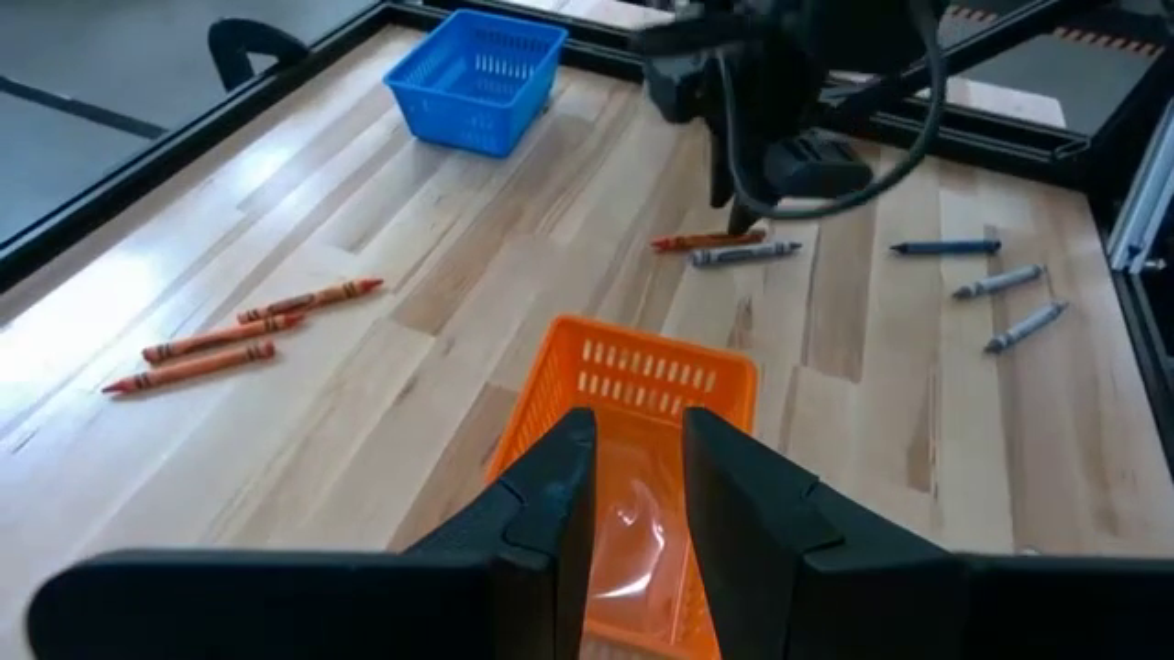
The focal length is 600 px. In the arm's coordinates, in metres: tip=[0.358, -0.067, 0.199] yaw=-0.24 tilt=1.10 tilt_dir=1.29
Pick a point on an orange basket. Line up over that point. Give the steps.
Orange basket: pixel (613, 369)
Spot straight below the gripper: below the image
Gap right in the image ~ 0.015 m
Gap up in the image ~ 0.155 m
Image right, in the arm's axes = (cos(yaw), sin(yaw)) = (cos(-0.24), sin(-0.24)) = (0.971, -0.238)
Image up, in the arm's axes = (-sin(yaw), cos(yaw)) = (0.238, 0.971)
Move = gap right * image right + gap up * image up = 0.015 * (0.971, -0.238) + 0.155 * (0.238, 0.971) = (0.051, 0.147) m
Target = tip + move = (0.358, -0.067) + (0.051, 0.147) = (0.409, 0.080) m
Length of the move = sqrt(0.051**2 + 0.147**2) = 0.156 m
Lined up before moving (within 0.02 m)? 0.156 >= 0.02, so no
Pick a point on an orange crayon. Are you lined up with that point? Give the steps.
Orange crayon: pixel (193, 367)
Spot straight below the gripper: below the image
Gap right in the image ~ -0.233 m
Gap up in the image ~ 0.163 m
Image right, in the arm's axes = (cos(yaw), sin(yaw)) = (cos(-0.24), sin(-0.24)) = (0.971, -0.238)
Image up, in the arm's axes = (-sin(yaw), cos(yaw)) = (0.238, 0.971)
Move = gap right * image right + gap up * image up = -0.233 * (0.971, -0.238) + 0.163 * (0.238, 0.971) = (-0.187, 0.214) m
Target = tip + move = (0.358, -0.067) + (-0.187, 0.214) = (0.171, 0.147) m
Length of the move = sqrt((-0.187)**2 + 0.214**2) = 0.284 m
Lined up (within 0.02 m)? 0.284 >= 0.02, so no
